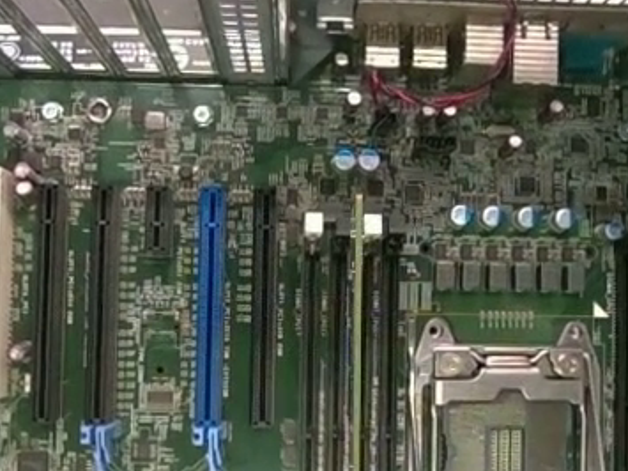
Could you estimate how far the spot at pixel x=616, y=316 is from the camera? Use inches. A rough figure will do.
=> 11 in
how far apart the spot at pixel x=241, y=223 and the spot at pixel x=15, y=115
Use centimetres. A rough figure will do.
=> 10 cm
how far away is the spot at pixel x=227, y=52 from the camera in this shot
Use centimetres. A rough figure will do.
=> 25 cm
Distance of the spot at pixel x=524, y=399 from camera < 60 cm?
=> yep
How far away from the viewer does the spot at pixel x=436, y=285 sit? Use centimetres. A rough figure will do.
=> 27 cm
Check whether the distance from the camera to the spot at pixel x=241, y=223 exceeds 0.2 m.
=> yep
